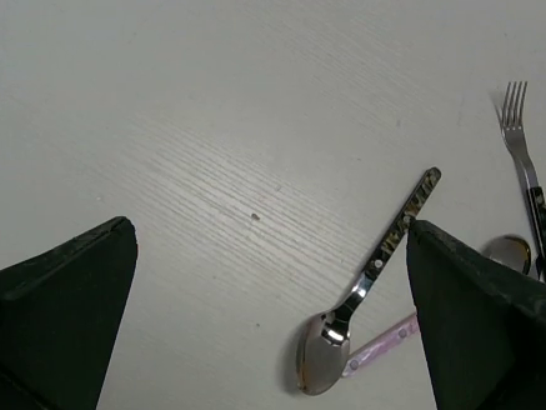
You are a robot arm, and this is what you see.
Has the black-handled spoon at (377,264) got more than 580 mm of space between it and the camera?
No
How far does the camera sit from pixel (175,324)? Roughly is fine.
About 347 mm
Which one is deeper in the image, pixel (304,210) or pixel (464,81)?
Pixel (464,81)
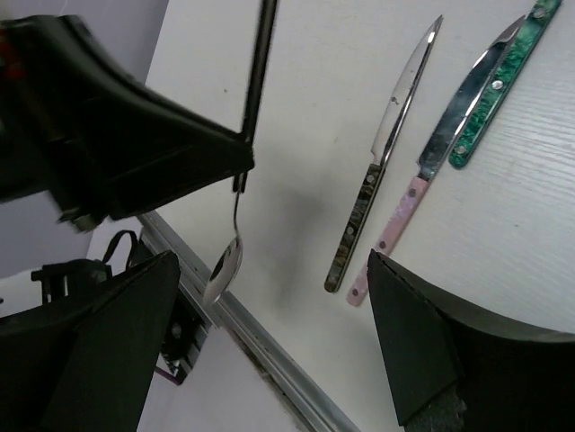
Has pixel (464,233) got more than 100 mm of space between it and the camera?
Yes
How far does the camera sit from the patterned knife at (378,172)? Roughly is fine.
About 285 mm
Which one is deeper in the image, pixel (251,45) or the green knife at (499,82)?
Pixel (251,45)
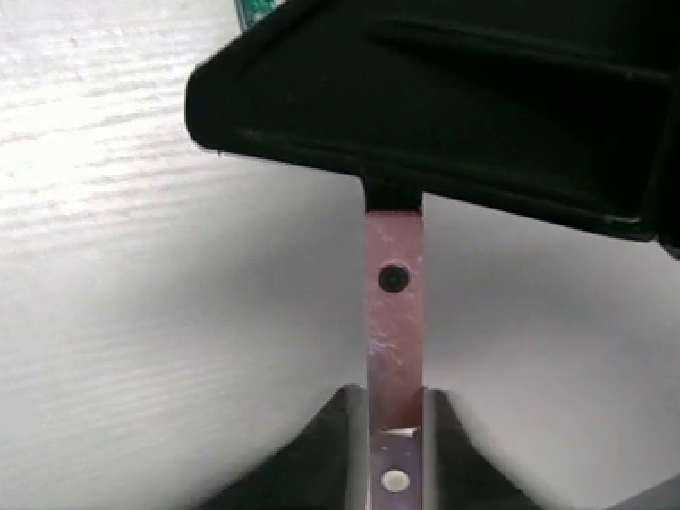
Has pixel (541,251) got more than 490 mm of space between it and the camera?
No
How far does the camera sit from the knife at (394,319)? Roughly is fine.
About 129 mm
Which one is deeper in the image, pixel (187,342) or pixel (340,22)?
Pixel (187,342)
